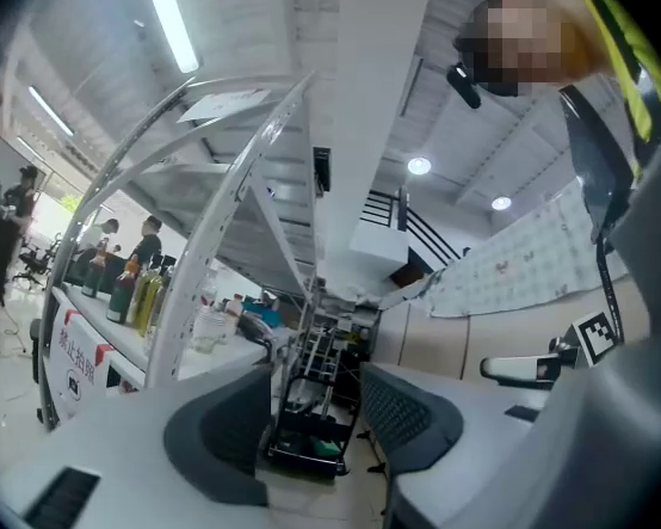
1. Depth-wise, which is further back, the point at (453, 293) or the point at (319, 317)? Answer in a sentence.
From the camera's viewpoint, the farther of the point at (453, 293) and the point at (319, 317) is the point at (319, 317).
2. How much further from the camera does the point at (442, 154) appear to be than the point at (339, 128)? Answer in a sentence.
In this image, the point at (442, 154) is behind the point at (339, 128) by roughly 2.79 meters.
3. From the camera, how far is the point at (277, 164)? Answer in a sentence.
The distance from the camera to the point at (277, 164) comes out to 0.82 meters.
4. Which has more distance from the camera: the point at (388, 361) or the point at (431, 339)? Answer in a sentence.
Comparing how far the point at (431, 339) and the point at (388, 361) are from the camera, the farther is the point at (388, 361).
